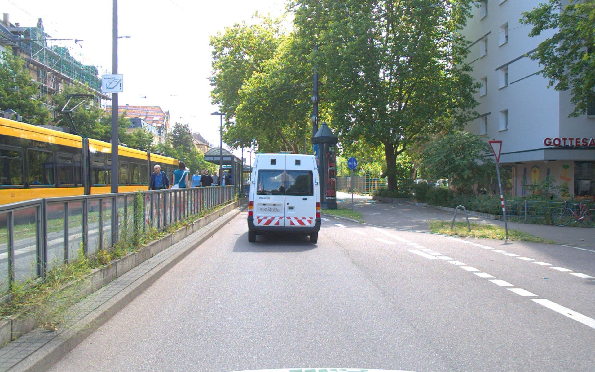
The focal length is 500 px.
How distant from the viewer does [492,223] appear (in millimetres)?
20356

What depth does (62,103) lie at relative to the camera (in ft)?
184

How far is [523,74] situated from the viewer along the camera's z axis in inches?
1228

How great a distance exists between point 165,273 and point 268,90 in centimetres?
3098

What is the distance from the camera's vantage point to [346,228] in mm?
19178

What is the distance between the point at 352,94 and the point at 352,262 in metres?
26.2

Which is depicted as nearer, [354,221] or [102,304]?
[102,304]

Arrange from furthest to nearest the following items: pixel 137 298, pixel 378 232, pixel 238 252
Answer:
pixel 378 232
pixel 238 252
pixel 137 298

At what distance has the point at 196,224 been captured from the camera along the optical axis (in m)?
14.5

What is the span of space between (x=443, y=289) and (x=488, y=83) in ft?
104

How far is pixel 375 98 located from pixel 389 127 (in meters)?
2.31

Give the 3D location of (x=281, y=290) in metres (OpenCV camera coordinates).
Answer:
(-0.32, 1.53, 7.50)

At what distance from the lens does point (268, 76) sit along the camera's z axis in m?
38.5

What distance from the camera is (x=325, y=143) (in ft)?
102

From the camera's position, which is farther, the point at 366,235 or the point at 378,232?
the point at 378,232

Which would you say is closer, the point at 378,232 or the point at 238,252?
the point at 238,252

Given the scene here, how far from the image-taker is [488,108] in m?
36.3

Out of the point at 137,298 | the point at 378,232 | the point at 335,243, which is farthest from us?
the point at 378,232

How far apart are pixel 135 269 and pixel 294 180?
762 centimetres

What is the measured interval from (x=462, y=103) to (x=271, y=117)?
48.7 feet

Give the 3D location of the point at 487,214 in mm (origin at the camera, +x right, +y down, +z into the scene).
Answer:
(8245, 1319, 22366)

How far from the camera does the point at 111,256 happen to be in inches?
290

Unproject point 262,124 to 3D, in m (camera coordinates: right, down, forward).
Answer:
(-3.29, -4.64, 41.30)
